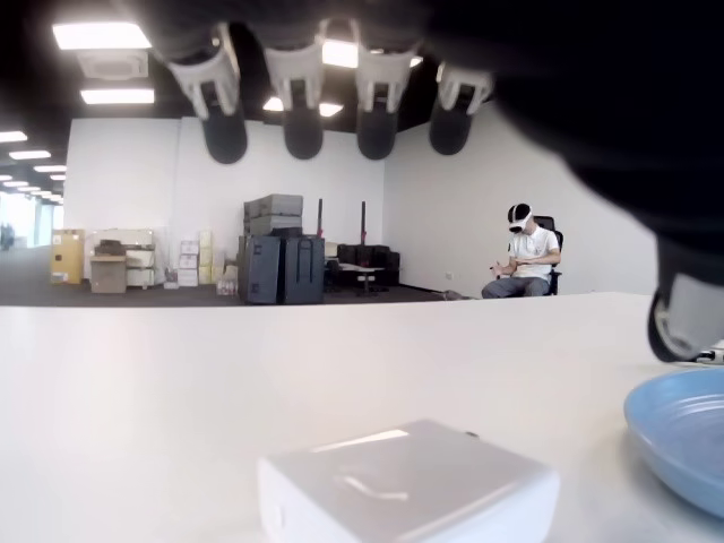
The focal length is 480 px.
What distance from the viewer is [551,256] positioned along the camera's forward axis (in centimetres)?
376.7

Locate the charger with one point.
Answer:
[406,487]
